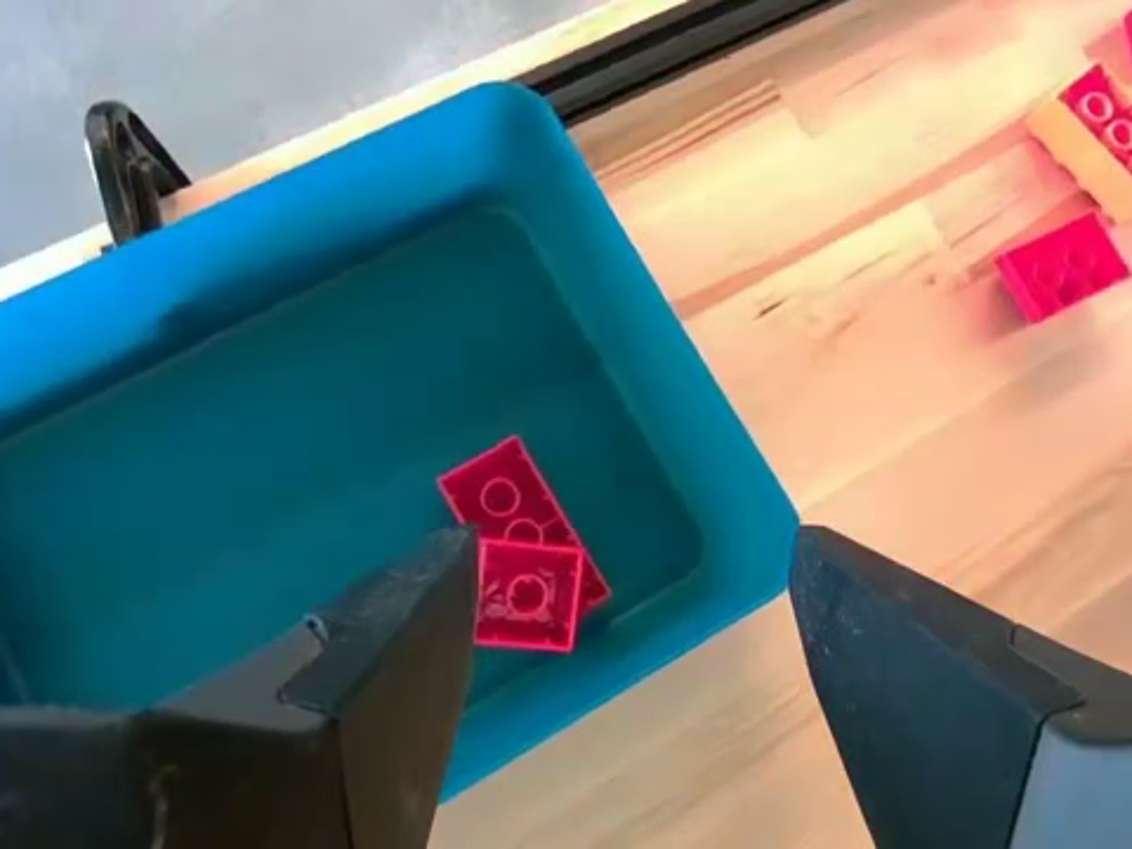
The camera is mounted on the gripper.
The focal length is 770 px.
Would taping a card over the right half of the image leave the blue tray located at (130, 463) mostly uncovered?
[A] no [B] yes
B
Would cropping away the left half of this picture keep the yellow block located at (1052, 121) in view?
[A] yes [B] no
A
